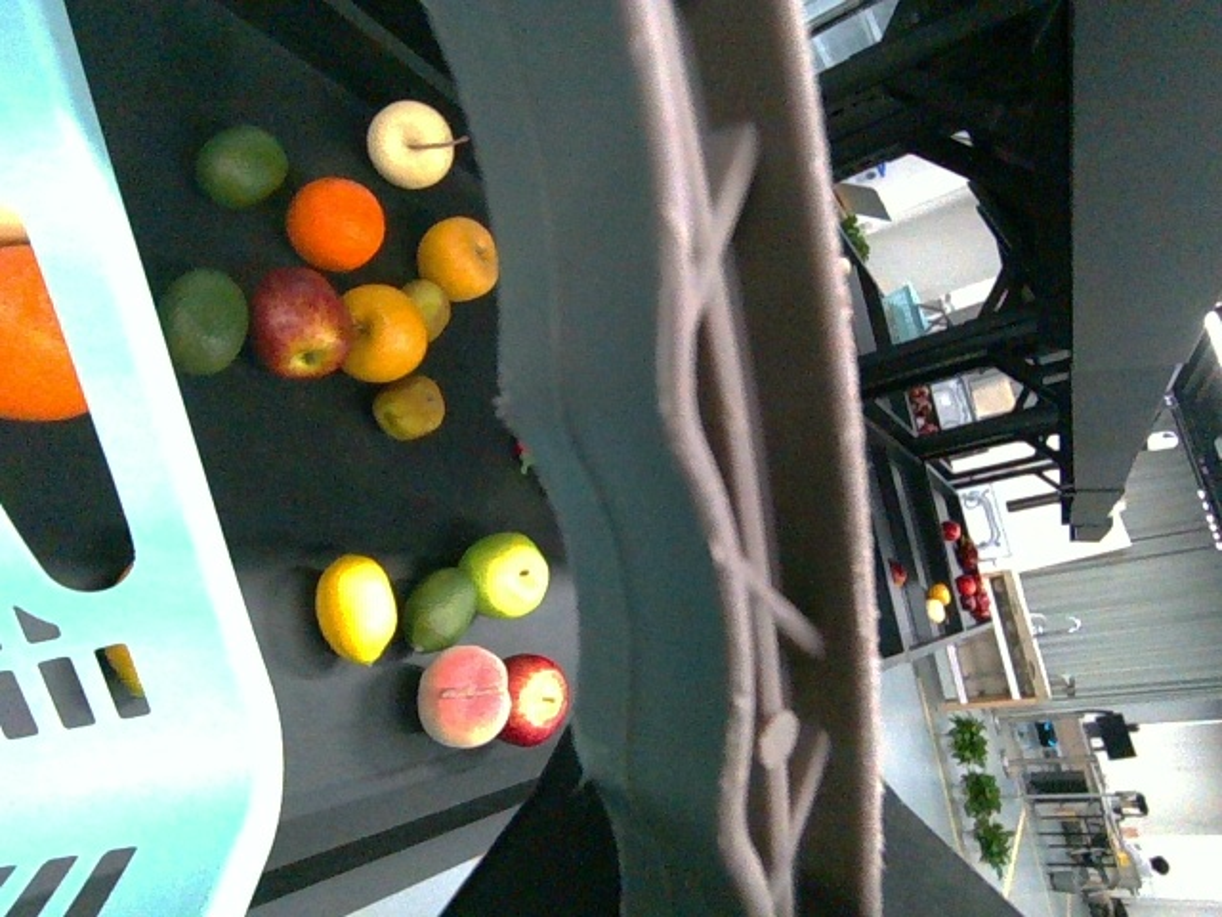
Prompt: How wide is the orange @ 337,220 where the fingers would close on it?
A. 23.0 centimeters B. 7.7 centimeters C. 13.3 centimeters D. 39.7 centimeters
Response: B

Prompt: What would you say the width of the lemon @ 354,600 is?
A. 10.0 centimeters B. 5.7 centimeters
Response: B

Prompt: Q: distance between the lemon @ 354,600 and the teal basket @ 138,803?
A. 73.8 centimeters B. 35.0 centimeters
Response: B

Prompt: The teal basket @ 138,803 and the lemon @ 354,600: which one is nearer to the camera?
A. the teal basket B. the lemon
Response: A

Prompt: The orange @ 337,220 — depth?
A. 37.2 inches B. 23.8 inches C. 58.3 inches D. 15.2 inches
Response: B

